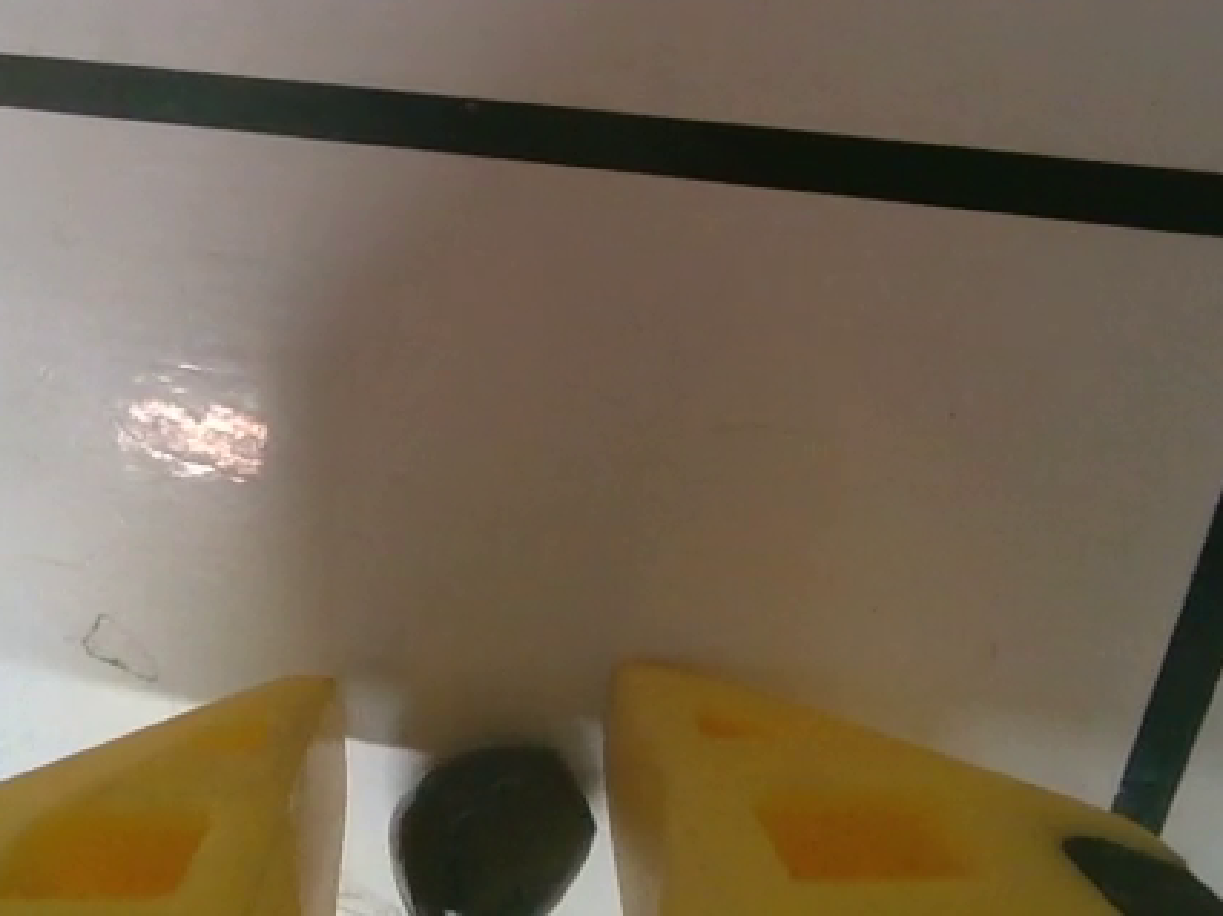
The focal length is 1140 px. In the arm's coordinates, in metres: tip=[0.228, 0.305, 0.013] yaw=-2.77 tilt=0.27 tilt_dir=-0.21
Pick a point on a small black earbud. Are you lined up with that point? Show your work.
Small black earbud: at (498, 842)
Spot straight below the gripper: (475, 732)
Offset right in the image ≈ 0.003 m
Offset up in the image ≈ -0.006 m
Image right, in the arm's axes = (cos(yaw), sin(yaw)) = (cos(-2.77), sin(-2.77)) = (-0.932, -0.363)
Image up, in the arm's axes = (-sin(yaw), cos(yaw)) = (0.363, -0.932)
Move = offset right * image right + offset up * image up = 0.003 * (-0.932, -0.363) + (-0.006) * (0.363, -0.932) = (-0.005, 0.005) m
New position = tip + move = (0.228, 0.305) + (-0.005, 0.005) = (0.223, 0.310) m
Distance to move = sqrt((-0.005)^2 + 0.005^2) = 0.007 m
Lined up (within 0.02 m)? 0.007 < 0.02, so yes
